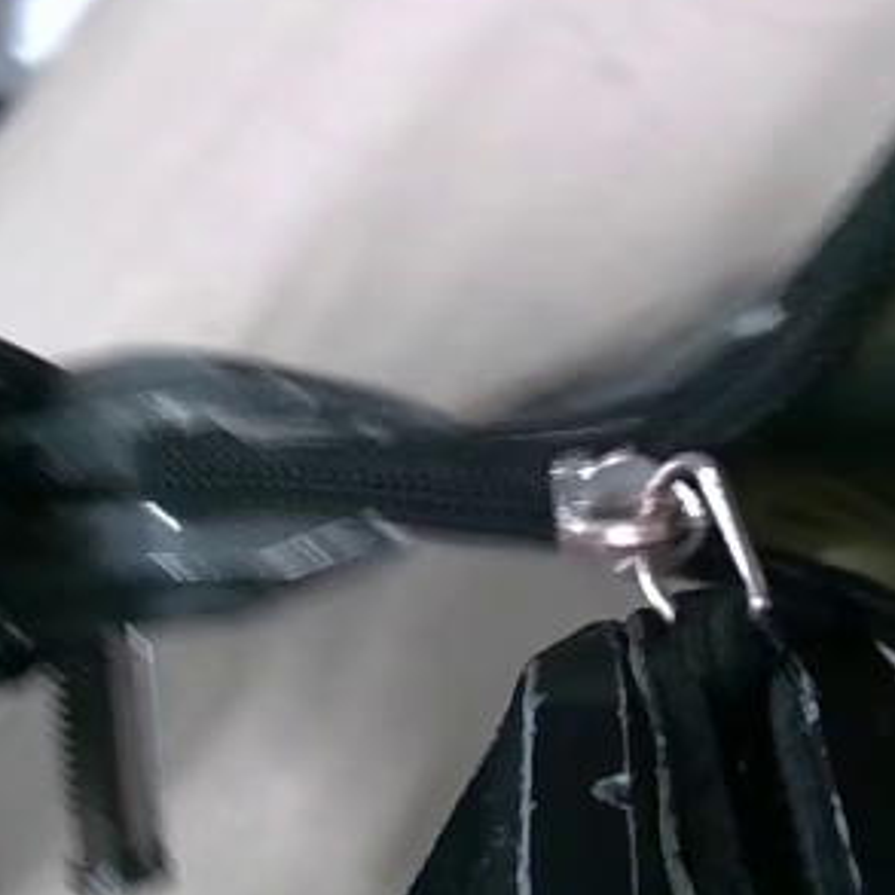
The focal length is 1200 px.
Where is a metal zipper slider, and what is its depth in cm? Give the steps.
Location: (642, 514)
Edges: (559, 537), (742, 531)
Apparent span = √((742 - 559)² + (537 - 531)²) = 183 px
Real span ≈ 1.3 cm
Distance = focal length · real span / apparent span = 1200 · 1.3 / 183 = 8.5 cm
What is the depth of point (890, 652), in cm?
8.2
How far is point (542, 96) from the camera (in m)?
0.274
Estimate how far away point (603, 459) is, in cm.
8.7
